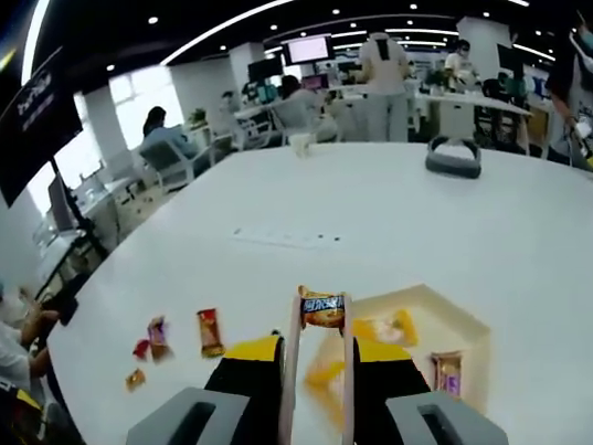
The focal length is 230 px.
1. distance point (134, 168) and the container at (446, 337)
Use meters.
approx. 4.763 m
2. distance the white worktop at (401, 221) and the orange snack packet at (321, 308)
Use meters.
approx. 0.360 m
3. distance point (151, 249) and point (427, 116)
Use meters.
approx. 2.982 m
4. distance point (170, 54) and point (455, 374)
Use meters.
approx. 6.158 m
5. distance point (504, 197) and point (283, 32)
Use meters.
approx. 6.396 m
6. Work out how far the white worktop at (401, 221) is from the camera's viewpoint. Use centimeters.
approx. 42.4 cm
